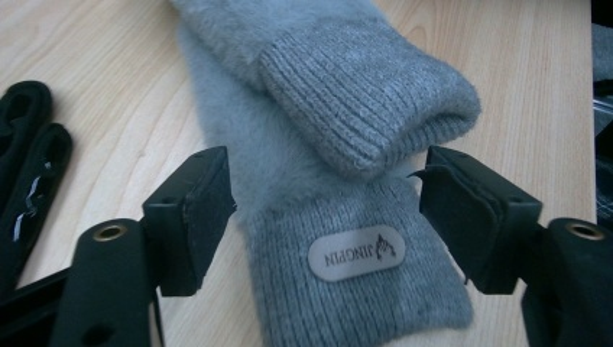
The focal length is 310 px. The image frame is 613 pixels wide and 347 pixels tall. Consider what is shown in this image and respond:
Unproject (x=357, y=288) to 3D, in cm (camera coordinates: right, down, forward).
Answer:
(2.0, 4.6, 12.6)

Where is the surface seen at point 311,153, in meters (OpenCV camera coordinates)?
(0.002, -0.010, 0.156)

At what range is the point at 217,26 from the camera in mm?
169

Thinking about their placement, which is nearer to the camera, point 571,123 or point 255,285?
point 255,285

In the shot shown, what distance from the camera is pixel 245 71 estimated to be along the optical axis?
0.163 m

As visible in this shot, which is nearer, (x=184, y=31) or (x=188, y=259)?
(x=188, y=259)

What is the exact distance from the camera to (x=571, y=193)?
168mm

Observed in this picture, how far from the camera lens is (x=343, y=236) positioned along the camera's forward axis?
0.135 m

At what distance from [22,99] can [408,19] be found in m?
0.244

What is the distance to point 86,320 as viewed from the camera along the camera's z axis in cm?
5.0

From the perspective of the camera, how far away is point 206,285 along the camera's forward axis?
13.9cm

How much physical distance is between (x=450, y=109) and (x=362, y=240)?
0.219ft

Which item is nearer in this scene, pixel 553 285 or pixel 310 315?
pixel 553 285

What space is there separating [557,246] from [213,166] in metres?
0.084

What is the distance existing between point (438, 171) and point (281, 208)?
0.245ft

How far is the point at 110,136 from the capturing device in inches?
6.75

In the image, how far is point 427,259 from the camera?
0.133m
